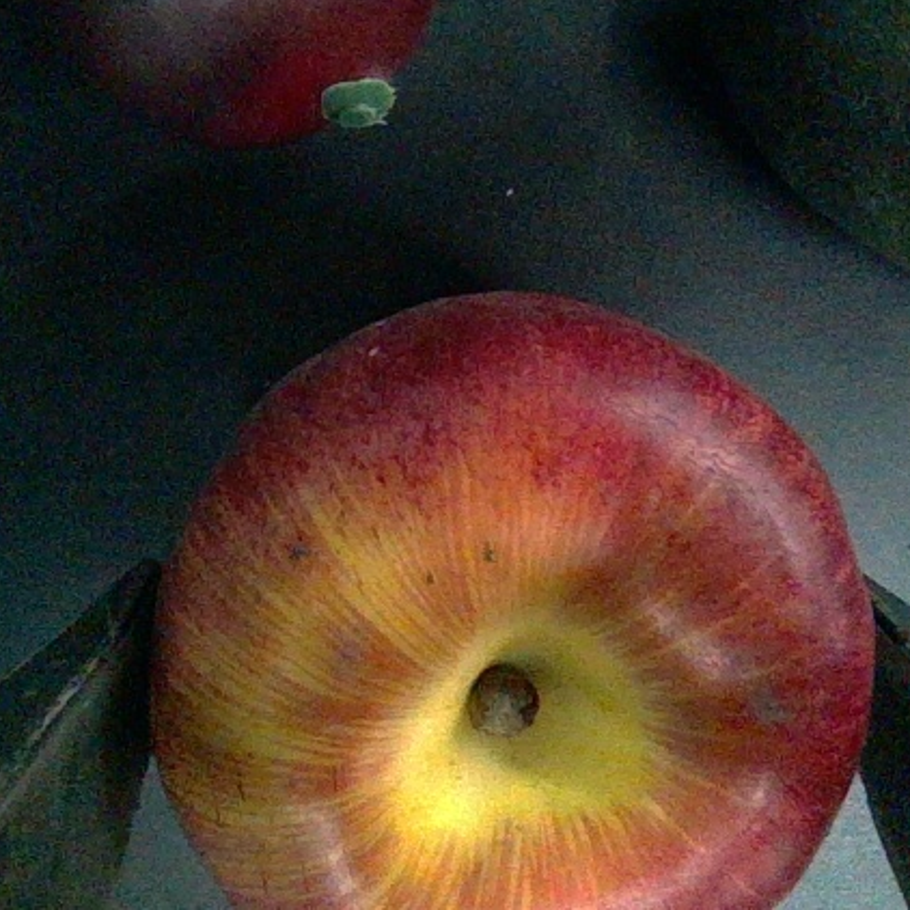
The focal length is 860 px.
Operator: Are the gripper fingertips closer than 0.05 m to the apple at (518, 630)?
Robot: Yes.
